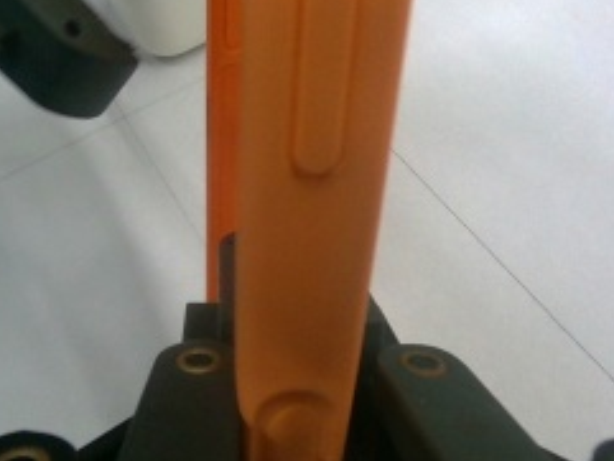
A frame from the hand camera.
### Estimate the distance between the camera and the case near (312, 197). (Unit: millimeters)
Judging by eye, the case near (312, 197) is 56mm from the camera.

### Give me the range from the camera to the point at (602, 67). (Unit: millimeters)
From where the picture was taken, the point at (602, 67) is about 271mm away.

### For my depth test, please say which of the point at (411, 429) and the point at (564, 289) is the farther object.
In terms of distance to the camera, between the point at (411, 429) and the point at (564, 289) the larger belongs to the point at (564, 289).

### So how far away from us is the point at (541, 26) in this picture, in millimeters?
Seen from the camera, the point at (541, 26) lies at a depth of 286mm.

### Work out how far the point at (98, 255) is from the camera's viewpoint. (Unit: millimeters)
The depth at the point at (98, 255) is 227mm.

### How far away does the point at (256, 457) sit from the point where this was shot, in millimeters?
The camera sees the point at (256, 457) at a depth of 68mm.

### What is the depth value of the point at (513, 401), in millimeters?
Measured from the camera, the point at (513, 401) is 194mm away.

